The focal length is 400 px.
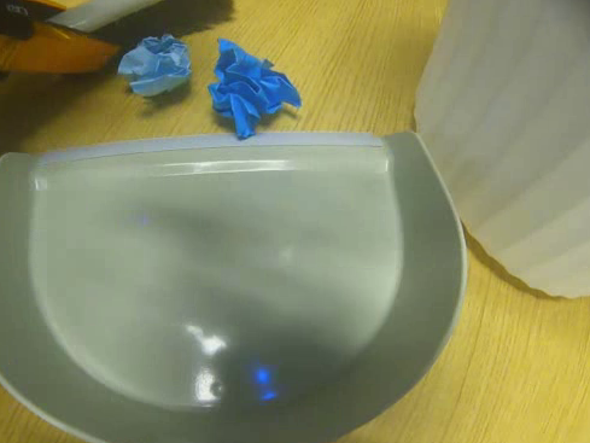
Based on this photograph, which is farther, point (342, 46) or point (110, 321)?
point (342, 46)

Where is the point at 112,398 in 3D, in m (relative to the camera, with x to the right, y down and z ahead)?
(-0.070, 0.079, 0.125)

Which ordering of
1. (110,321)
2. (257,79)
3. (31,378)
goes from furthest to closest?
(257,79) → (110,321) → (31,378)

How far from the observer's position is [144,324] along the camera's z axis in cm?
15.0

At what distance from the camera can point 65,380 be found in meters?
0.118

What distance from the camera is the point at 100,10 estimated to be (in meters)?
0.192

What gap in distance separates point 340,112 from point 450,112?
0.076 m

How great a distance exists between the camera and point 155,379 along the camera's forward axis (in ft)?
0.457

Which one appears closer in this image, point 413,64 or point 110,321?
point 110,321

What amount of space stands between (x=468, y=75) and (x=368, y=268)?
115 mm

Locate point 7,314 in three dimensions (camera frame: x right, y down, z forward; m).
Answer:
(-0.116, 0.041, 0.121)

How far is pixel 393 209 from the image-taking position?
0.611 ft

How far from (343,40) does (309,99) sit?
8.5 cm

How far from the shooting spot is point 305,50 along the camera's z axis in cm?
26.2

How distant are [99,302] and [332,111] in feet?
0.609

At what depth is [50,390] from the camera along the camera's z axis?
105 mm

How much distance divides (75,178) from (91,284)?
0.063 meters

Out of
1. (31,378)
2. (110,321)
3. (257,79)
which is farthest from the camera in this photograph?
(257,79)

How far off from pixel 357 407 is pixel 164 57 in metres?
0.228

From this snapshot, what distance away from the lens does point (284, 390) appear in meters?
0.146

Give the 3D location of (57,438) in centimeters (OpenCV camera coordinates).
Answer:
(-11.4, 12.1, 13.5)

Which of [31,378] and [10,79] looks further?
[10,79]

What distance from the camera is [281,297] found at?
16.4 centimetres
